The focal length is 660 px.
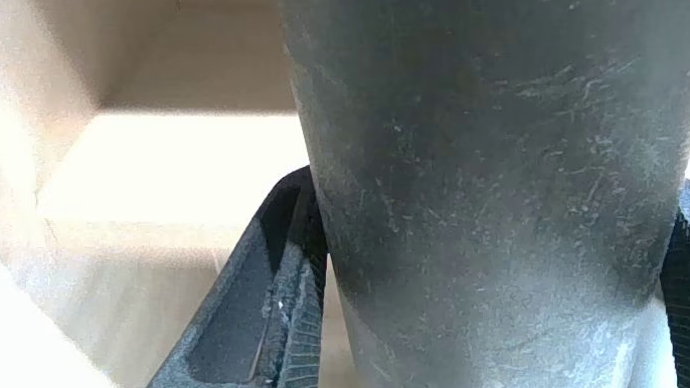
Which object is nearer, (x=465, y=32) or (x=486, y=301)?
(x=465, y=32)

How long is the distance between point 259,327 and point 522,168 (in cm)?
4.6

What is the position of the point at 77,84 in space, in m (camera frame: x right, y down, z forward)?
(-0.088, -0.036, 0.235)

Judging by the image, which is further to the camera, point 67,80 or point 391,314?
point 67,80

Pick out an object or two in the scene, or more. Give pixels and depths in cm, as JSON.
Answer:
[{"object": "dark grey cup", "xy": [500, 152], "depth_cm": 7.5}]

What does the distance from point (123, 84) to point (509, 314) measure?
0.657ft

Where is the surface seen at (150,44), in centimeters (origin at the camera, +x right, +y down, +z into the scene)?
(-7.5, -5.8, 27.3)

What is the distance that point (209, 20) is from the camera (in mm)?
285

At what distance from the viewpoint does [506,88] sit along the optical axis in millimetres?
70

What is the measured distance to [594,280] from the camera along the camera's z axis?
3.53 inches

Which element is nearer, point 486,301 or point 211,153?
point 486,301

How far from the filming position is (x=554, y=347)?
3.80 inches

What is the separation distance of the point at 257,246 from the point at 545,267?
4.6 cm

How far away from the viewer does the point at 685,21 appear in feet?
0.222

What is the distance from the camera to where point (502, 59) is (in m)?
0.068

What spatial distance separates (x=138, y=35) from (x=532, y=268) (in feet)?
0.718

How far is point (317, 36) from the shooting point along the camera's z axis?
0.078 meters

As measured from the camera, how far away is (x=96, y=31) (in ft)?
0.791
